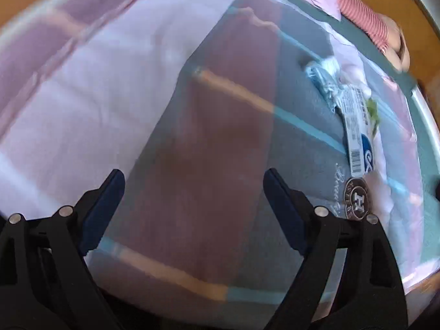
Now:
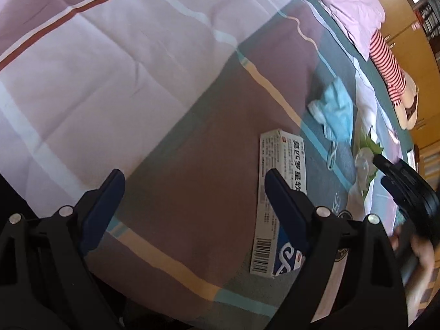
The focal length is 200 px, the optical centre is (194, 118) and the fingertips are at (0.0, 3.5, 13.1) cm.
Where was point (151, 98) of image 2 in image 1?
[117, 132]
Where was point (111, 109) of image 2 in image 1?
[86, 151]
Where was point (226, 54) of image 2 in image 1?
[178, 69]
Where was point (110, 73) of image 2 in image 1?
[79, 121]
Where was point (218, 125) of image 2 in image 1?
[182, 138]
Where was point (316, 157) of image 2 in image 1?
[299, 136]
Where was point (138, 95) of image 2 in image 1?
[106, 133]
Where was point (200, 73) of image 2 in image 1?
[155, 95]
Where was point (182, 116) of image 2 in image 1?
[146, 141]
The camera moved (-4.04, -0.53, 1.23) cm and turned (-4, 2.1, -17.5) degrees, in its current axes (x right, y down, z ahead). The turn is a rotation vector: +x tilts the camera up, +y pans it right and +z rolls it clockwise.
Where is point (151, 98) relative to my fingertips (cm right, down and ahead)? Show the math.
Match in image 1: (117, 132)
Lens distortion: too large to triangulate
Depth ≈ 15.6 cm
Right of the camera = (x − centre x) × depth / focal length = (151 − 194) × 15.6 / 200 = -3.4 cm
Down from the camera = (y − centre y) × depth / focal length = (98 − 118) × 15.6 / 200 = -1.6 cm
From the fingertips = (right, down, depth) − fingertips = (-3.4, -1.6, 15.6) − (0.0, 3.5, 13.1) = (-3.4, -5.1, 2.5) cm
Between the fingers? no
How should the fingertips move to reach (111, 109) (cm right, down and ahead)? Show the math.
Match in image 1: (86, 151)
Lens distortion: too large to triangulate
Depth ≈ 14.1 cm
Right of the camera ≈ -6.2 cm
Down from the camera ≈ -0.7 cm
From the fingertips = (right, down, depth) − fingertips = (-6.2, -0.7, 14.1) − (0.0, 3.5, 13.1) = (-6.2, -4.2, 1.0) cm
Between the fingers? no
